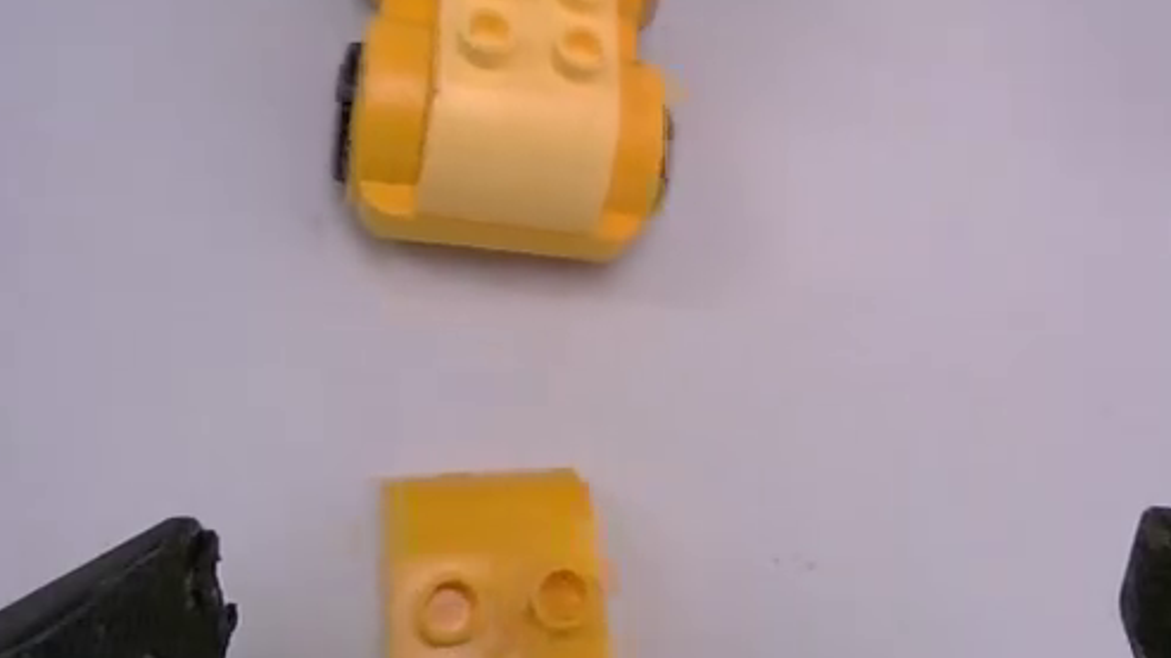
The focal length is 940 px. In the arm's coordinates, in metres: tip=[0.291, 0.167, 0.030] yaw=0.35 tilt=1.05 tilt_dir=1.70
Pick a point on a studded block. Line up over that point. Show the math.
Studded block: at (502, 630)
Where the gripper would land: (558, 636)
Offset right in the picture ≈ -0.007 m
Offset up in the picture ≈ 0.001 m
Picture right, in the arm's axes = (cos(yaw), sin(yaw)) = (cos(0.35), sin(0.35)) = (0.939, 0.343)
Picture up, in the arm's axes = (-sin(yaw), cos(yaw)) = (-0.343, 0.939)
Move = offset right × picture right + offset up × picture up = -0.007 × (0.939, 0.343) + 0.001 × (-0.343, 0.939) = (-0.007, -0.001) m
Target = tip + move = (0.291, 0.167) + (-0.007, -0.001) = (0.284, 0.166) m
Distance to move = √((-0.007)² + (-0.001)²) = 0.007 m
Lined up before moving (within 0.02 m)? 0.007 < 0.02, so yes
